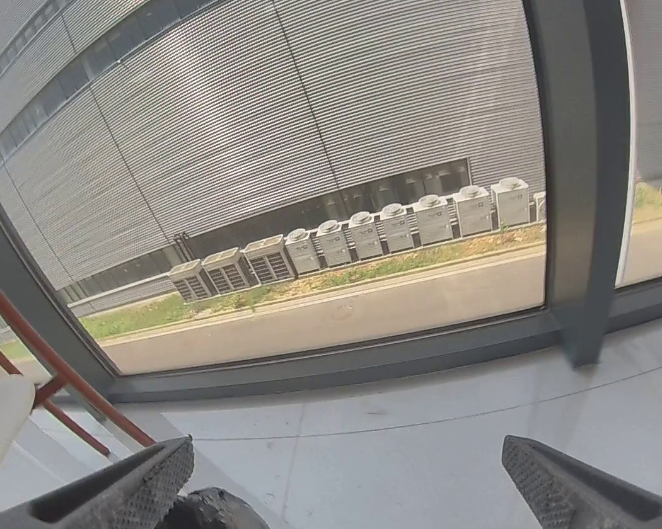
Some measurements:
- For this photo, is the spot at (188, 2) or the spot at (381, 409) closer to the camera?
A. the spot at (188, 2)
B. the spot at (381, 409)
- A
- The spot at (171, 46) — depth?
A. 16.8 cm
B. 53.5 cm
C. 30.0 cm
D. 9.5 cm
- B
- How far away from the viewer does the spot at (505, 257) sit?
A. 116.6 cm
B. 67.3 cm
- B
- Report the point-to-point distance between the spot at (374, 196) and the spot at (347, 446).
A. 26.6 cm
B. 107.2 cm
C. 53.4 cm
- C
- Tell me the distance between the camera and the spot at (374, 196).
A. 42.7 cm
B. 64.6 cm
C. 18.6 cm
D. 28.2 cm
- B
- So how far away from us is the spot at (408, 465) in this picture?
A. 56.8 cm
B. 91.7 cm
- A
